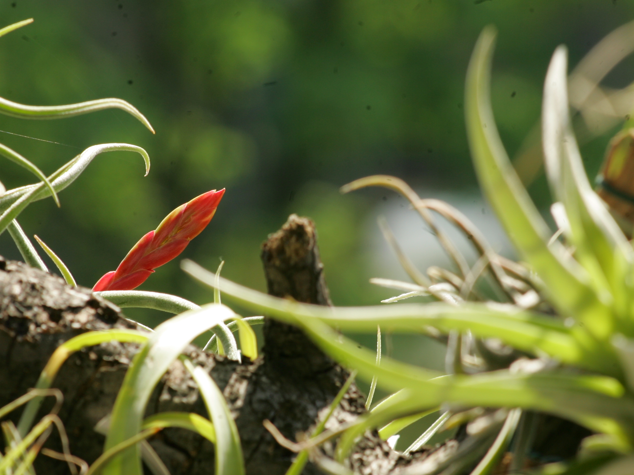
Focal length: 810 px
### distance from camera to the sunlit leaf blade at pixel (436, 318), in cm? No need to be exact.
21 centimeters.

